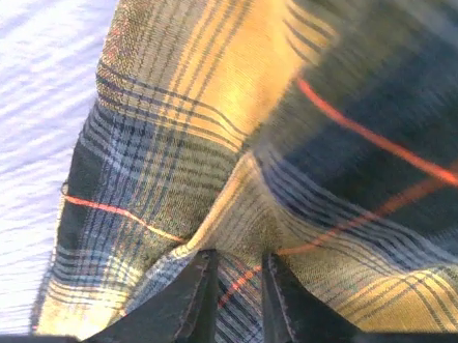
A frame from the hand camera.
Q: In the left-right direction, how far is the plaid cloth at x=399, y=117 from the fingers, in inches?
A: About 1.7in to the right.
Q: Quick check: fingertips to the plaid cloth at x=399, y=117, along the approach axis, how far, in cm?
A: Approximately 0.8cm.
